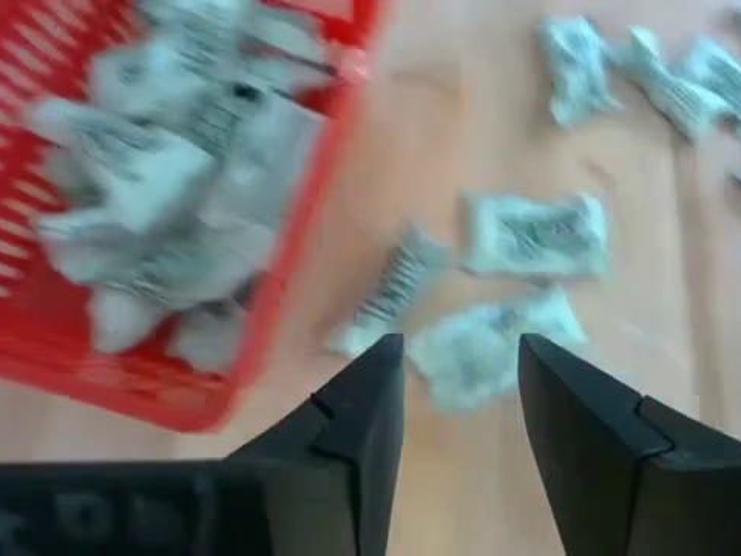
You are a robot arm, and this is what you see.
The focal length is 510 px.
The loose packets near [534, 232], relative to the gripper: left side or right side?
right
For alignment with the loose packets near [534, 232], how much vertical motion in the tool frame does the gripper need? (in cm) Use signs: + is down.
-0.4
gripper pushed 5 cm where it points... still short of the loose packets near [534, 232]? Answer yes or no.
Yes
